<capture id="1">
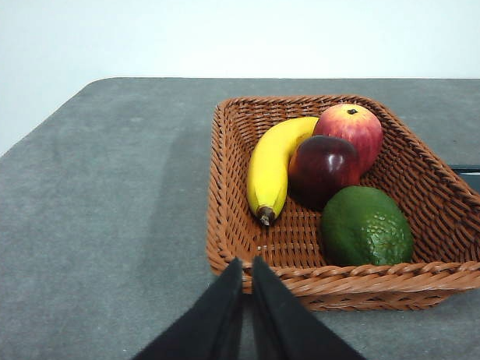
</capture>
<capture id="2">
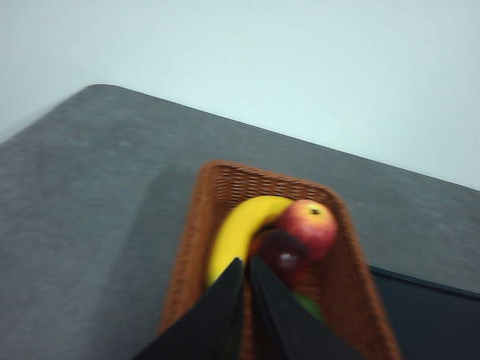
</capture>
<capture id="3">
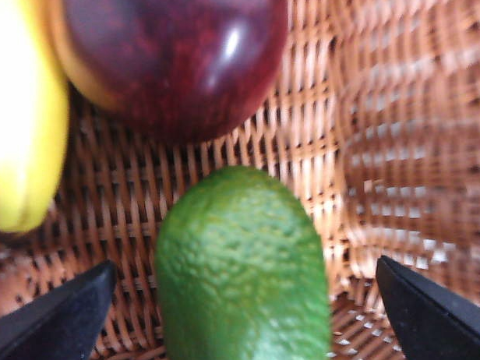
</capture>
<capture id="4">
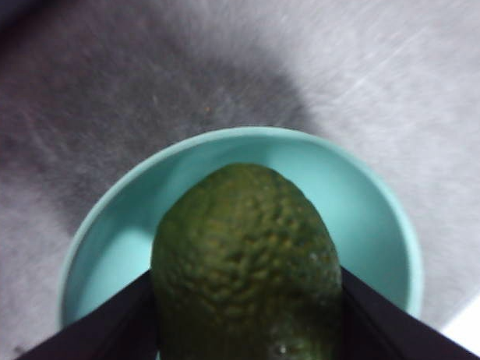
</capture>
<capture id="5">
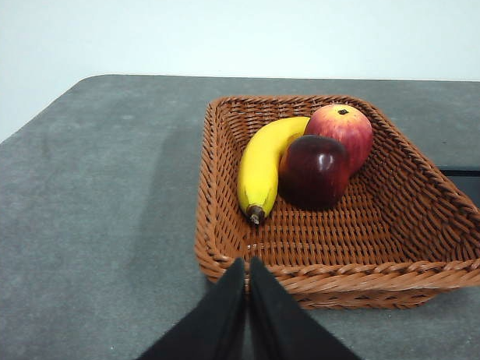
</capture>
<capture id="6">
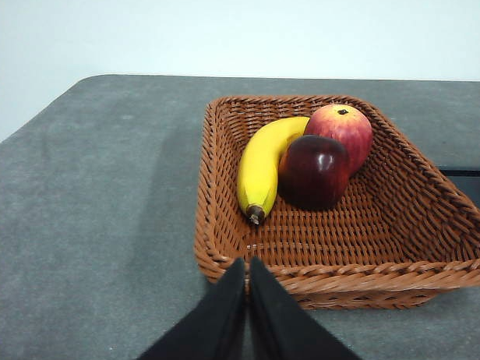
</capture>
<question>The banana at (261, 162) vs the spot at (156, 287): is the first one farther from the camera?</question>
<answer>Yes.</answer>
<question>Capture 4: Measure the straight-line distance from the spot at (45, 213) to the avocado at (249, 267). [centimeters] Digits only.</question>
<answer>12.0</answer>
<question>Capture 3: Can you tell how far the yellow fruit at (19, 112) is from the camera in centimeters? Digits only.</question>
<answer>10.3</answer>
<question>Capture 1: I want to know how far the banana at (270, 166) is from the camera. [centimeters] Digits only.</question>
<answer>31.8</answer>
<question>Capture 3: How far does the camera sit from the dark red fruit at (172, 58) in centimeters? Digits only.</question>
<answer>8.6</answer>
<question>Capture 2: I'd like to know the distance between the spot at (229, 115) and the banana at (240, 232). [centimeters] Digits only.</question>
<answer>43.0</answer>
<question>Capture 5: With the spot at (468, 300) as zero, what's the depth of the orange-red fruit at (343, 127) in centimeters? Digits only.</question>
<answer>8.2</answer>
